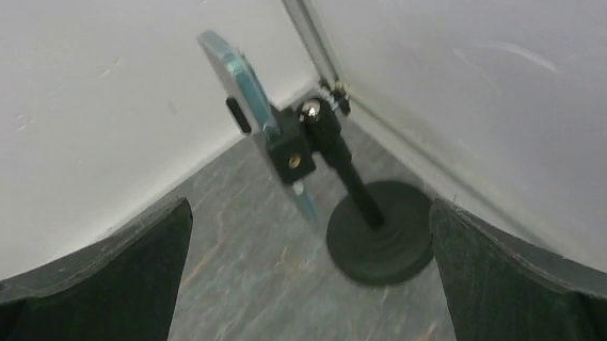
Relative to my fingers, the tall holder at (378, 227) is on my right.
Projected onto the approach axis, the distance from the fingertips to the tall holder at (378, 227) comes to 119 mm.
